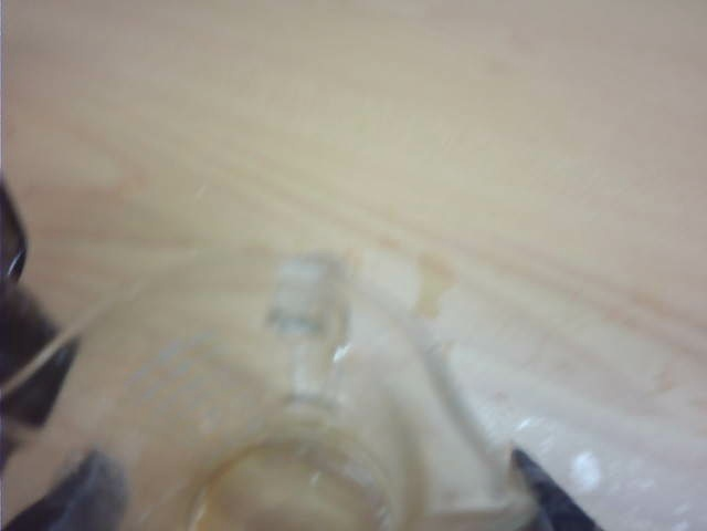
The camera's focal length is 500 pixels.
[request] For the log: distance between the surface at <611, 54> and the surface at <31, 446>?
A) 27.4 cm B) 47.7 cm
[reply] A
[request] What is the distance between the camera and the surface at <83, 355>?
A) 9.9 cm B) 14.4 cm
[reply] B
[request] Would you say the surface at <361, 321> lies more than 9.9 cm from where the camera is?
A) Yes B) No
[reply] A
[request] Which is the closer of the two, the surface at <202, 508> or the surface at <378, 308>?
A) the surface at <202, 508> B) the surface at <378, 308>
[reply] A
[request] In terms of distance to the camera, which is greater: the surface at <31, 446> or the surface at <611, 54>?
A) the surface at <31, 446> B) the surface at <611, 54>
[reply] B
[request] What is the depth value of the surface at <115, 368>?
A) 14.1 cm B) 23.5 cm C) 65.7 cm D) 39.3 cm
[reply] A
